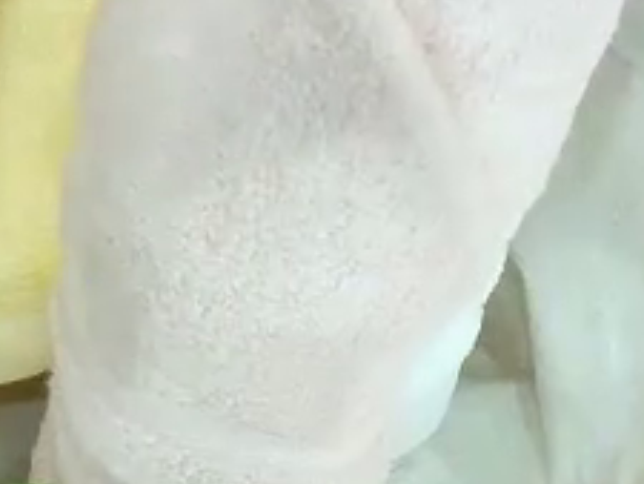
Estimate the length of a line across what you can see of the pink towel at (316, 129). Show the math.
Actual span ≈ 6.9 cm
Endpoints: (95, 30), (518, 220)
Span in the image = √((518 - 95)² + (220 - 30)²) = 464 px
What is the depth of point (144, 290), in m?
0.15
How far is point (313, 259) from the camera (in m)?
0.15
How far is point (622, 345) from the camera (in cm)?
28.2
